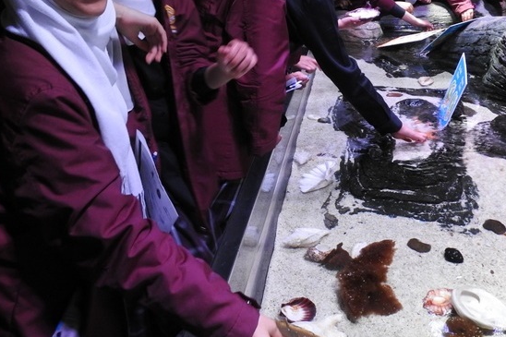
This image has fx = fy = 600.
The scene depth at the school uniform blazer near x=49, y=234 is 88 centimetres.
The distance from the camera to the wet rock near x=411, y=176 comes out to 177 centimetres.
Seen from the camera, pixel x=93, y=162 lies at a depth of 88 centimetres.
